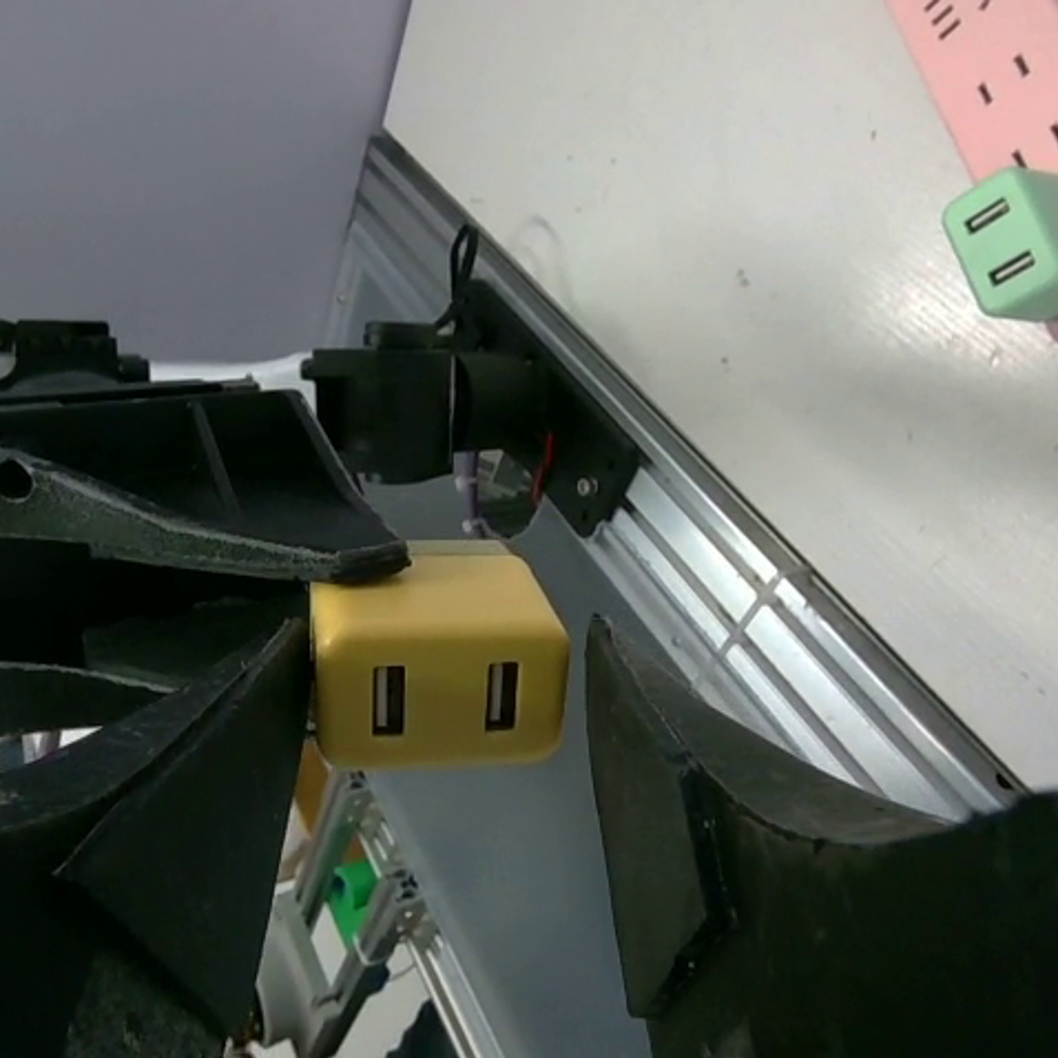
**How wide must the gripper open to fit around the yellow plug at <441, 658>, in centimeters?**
3.9 centimeters

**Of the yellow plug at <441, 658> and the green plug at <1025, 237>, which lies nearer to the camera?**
the yellow plug

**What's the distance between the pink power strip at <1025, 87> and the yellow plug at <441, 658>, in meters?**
0.292 meters

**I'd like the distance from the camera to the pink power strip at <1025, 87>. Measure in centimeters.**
28.5 centimeters

